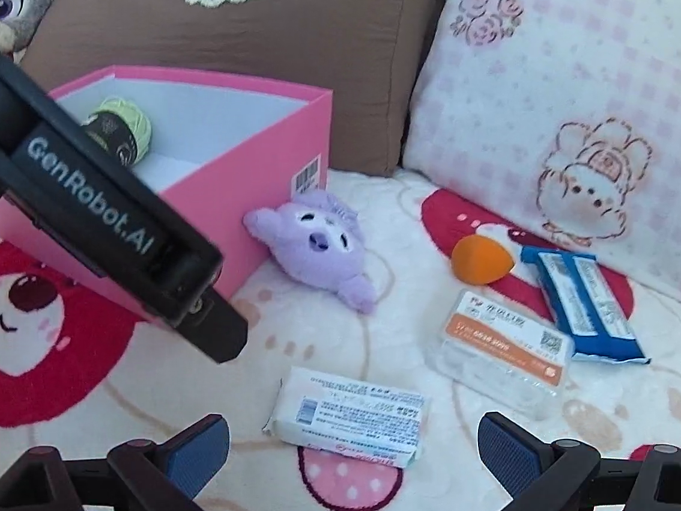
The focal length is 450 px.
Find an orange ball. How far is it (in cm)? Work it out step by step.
Pixel: (478, 259)
Edges: (457, 242), (499, 279)
Span in pixels = sqrt((499 - 457)^2 + (279 - 242)^2) = 56 px
Real span ≈ 4.4 cm
Depth = focal length * real span / span in pixels = 450 * 4.4 / 56 = 35.4 cm
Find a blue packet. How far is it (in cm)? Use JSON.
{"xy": [585, 308], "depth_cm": 32.1}
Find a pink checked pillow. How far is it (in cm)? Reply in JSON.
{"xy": [615, 88], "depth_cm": 31.2}
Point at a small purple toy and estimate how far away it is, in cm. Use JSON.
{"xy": [314, 237], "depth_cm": 31.0}
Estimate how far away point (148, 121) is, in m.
0.418
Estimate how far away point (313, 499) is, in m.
0.215
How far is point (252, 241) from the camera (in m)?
0.312
